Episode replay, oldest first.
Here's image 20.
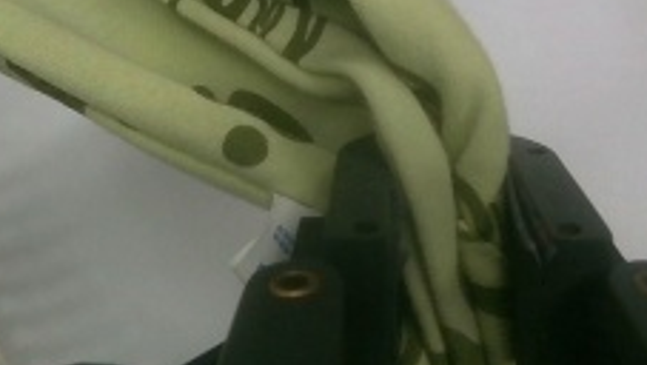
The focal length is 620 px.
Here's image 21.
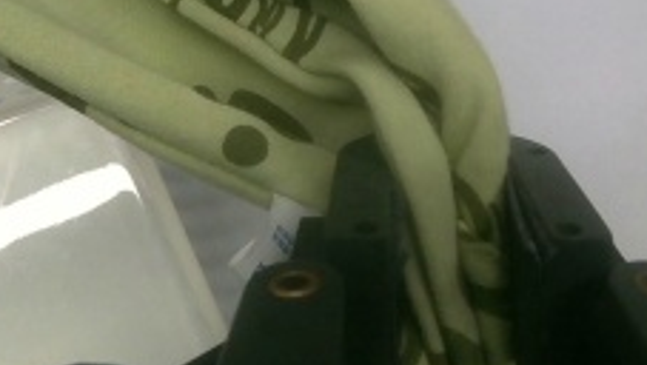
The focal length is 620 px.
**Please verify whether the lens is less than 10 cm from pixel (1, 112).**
No.

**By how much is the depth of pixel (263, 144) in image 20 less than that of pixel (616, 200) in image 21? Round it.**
23 cm.

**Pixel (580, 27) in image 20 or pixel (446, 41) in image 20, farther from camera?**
Pixel (580, 27) in image 20.

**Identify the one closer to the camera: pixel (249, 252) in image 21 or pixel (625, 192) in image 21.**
Pixel (249, 252) in image 21.

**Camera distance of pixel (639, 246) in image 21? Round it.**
34 cm.

